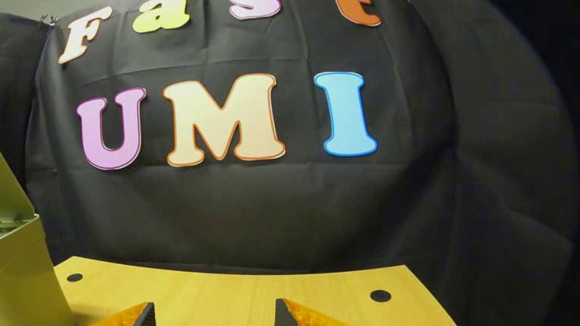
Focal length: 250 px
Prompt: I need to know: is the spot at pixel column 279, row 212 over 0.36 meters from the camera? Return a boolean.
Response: true

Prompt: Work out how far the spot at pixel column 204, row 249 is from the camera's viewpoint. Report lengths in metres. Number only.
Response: 0.725

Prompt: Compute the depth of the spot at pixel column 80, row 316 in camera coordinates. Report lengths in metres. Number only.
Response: 0.298

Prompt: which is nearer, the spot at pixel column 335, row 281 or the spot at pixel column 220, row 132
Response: spot at pixel column 335, row 281

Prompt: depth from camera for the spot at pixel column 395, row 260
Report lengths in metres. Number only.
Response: 0.791

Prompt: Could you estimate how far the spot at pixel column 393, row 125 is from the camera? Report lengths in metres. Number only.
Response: 0.771

